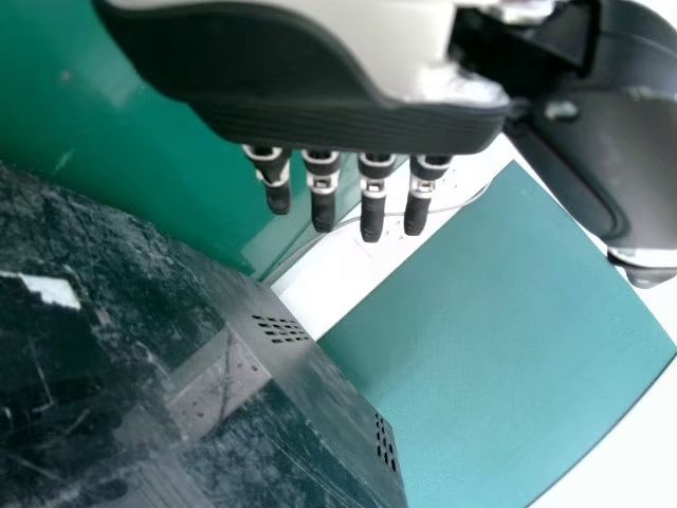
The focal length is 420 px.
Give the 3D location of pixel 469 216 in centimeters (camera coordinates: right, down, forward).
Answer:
(18.1, -4.0, 60.1)

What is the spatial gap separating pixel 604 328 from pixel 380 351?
340mm

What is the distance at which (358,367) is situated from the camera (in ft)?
2.008

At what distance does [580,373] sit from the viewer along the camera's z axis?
0.530 metres

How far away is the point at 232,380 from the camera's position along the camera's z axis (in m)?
0.199

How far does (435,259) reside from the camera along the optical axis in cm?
60.5

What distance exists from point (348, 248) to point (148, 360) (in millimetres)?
465

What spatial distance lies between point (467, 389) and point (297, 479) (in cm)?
46.2

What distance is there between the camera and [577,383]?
52.9 cm

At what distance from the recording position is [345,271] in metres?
0.608

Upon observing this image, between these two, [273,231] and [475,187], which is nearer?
[273,231]

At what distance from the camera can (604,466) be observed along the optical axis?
49.4 centimetres

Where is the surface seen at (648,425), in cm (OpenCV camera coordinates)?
(45.3, 27.5, 48.2)

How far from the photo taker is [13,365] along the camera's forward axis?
89 millimetres

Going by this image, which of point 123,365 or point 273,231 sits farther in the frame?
point 273,231

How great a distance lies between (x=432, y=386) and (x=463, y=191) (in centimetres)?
29.5

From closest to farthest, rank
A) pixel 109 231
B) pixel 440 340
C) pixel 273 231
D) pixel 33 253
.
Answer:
pixel 33 253 < pixel 109 231 < pixel 273 231 < pixel 440 340

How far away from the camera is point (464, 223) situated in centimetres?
60.1

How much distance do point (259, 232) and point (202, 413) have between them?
0.313m

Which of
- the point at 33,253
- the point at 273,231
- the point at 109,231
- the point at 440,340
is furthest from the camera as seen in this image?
the point at 440,340

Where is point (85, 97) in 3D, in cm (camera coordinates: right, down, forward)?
(-13.7, -7.6, 18.1)

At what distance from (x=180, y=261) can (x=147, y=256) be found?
0.046 m
